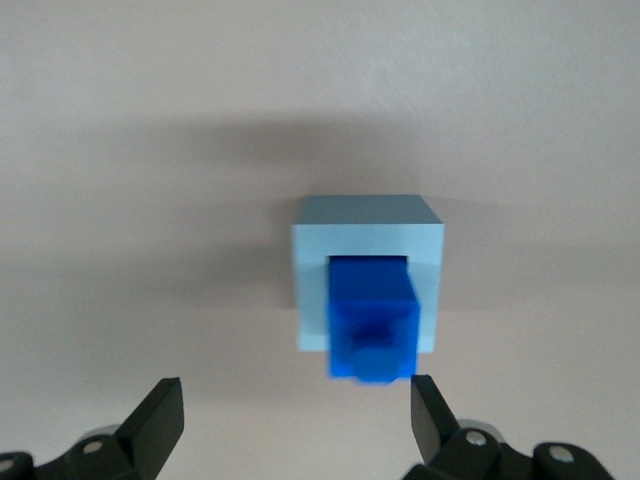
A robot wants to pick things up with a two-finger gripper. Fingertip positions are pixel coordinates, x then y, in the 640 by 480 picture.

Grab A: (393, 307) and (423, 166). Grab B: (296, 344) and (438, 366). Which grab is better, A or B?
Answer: B

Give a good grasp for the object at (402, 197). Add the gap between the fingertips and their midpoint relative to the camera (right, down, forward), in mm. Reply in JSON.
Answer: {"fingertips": [[292, 338], [452, 330]], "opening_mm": 89, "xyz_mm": [26, 52, 215]}

